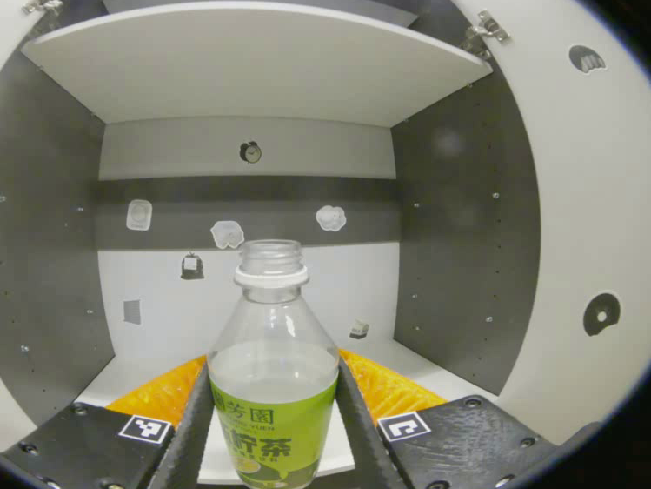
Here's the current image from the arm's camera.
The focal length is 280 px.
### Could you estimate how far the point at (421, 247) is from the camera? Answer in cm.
Roughly 40.7 centimeters from the viewpoint.

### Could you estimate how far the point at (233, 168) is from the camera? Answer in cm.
Roughly 36.1 centimeters from the viewpoint.

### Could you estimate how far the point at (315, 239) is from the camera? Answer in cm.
Roughly 40.9 centimeters from the viewpoint.

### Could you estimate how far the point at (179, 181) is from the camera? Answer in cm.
Roughly 33.3 centimeters from the viewpoint.

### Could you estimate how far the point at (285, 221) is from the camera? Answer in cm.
Roughly 39.1 centimeters from the viewpoint.

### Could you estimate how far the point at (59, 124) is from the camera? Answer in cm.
Roughly 16.9 centimeters from the viewpoint.

